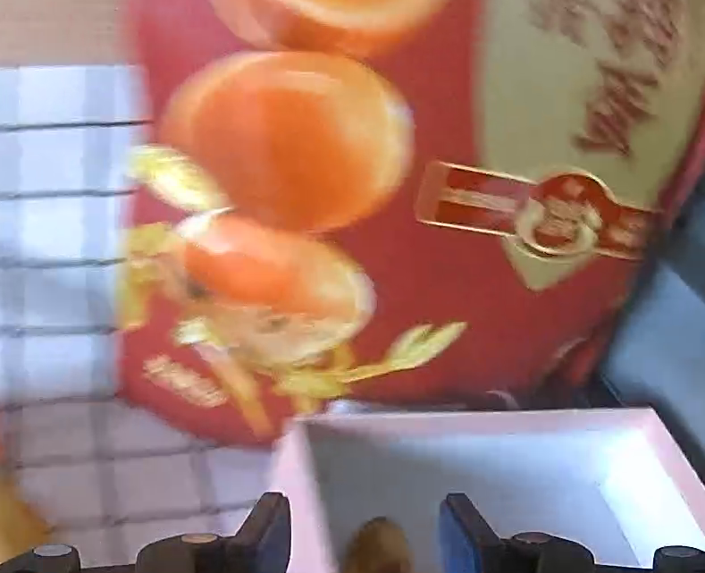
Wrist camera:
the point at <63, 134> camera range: 300 mm
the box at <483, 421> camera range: 293 mm
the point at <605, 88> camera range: 242 mm
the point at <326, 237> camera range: 260 mm
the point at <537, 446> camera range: 313 mm
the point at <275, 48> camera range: 224 mm
